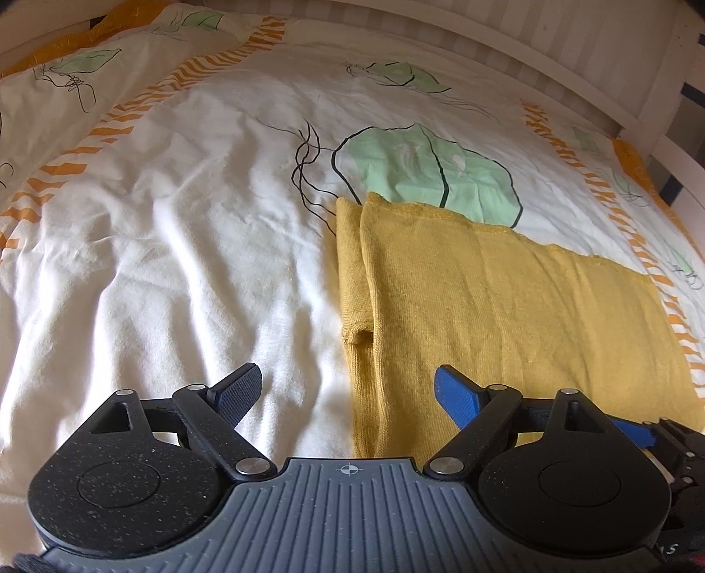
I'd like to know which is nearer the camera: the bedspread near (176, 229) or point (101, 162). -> The bedspread near (176, 229), I think.
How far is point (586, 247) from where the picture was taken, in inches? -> Depth: 13.3 in.
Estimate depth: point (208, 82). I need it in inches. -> Point (208, 82) sits about 17.3 in away.
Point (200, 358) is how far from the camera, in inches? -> Estimated at 6.4 in.
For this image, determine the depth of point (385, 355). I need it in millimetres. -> That's 178 mm.
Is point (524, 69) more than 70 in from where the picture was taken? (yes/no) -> no
